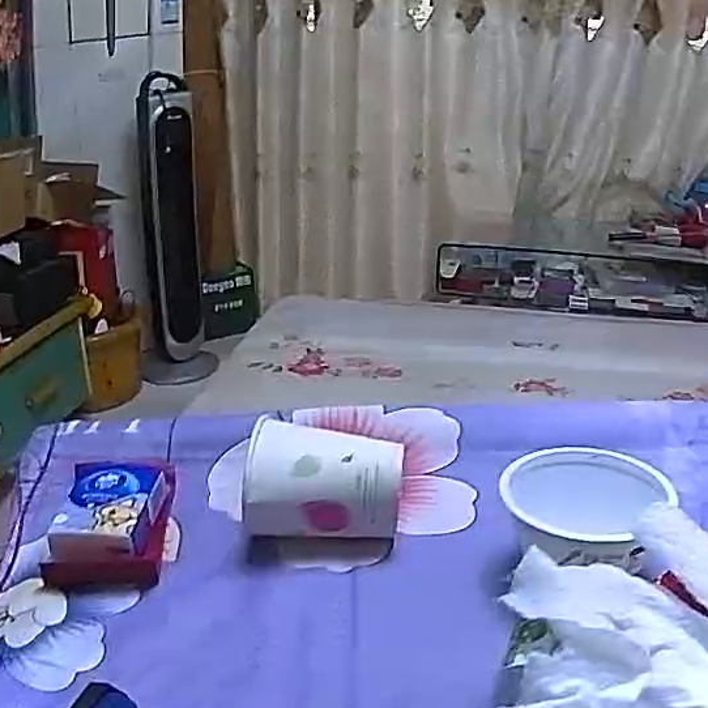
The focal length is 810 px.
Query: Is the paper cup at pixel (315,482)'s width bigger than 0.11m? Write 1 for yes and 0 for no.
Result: 0
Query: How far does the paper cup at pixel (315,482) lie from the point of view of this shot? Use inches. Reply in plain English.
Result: From the lens, the paper cup at pixel (315,482) is about 17.6in away.
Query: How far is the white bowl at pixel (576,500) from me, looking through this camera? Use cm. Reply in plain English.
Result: Relative to the camera, the white bowl at pixel (576,500) sits at a depth of 46.5cm.
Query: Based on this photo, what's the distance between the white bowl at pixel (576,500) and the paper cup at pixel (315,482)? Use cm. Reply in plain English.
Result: The vector from the white bowl at pixel (576,500) to the paper cup at pixel (315,482) has a length of 15.0cm.
